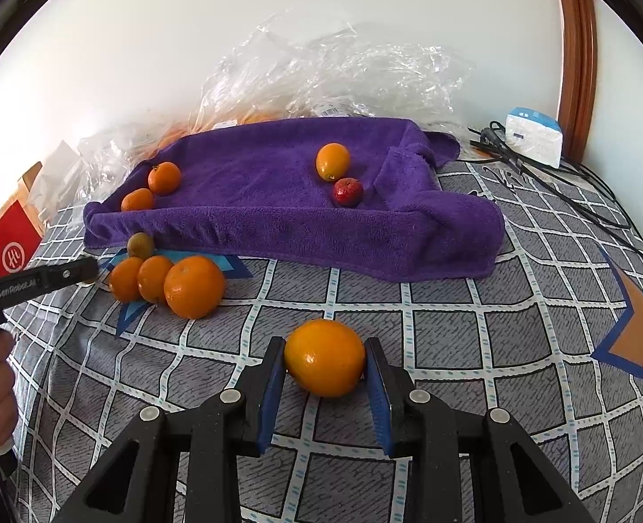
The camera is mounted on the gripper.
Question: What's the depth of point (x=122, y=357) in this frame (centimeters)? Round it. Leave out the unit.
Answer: 13

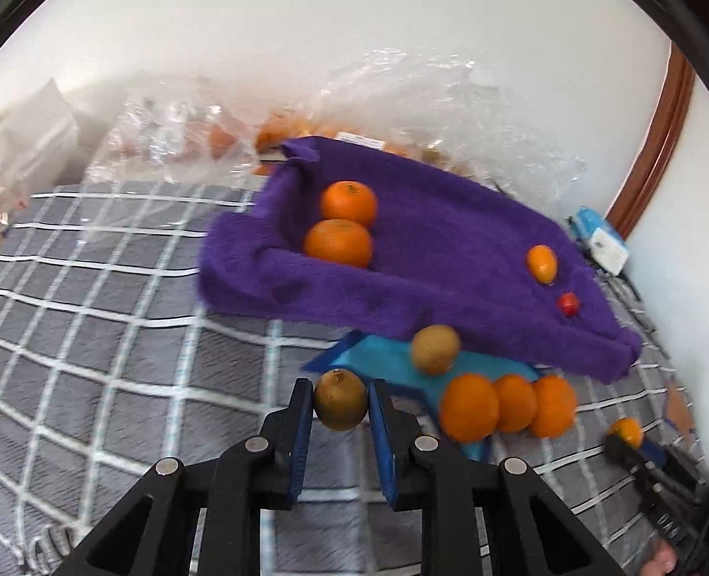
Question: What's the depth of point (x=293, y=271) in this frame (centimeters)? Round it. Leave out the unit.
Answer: 14

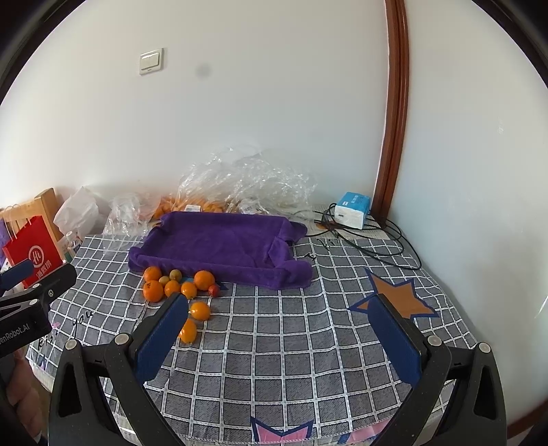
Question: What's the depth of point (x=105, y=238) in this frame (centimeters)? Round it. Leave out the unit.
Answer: 46

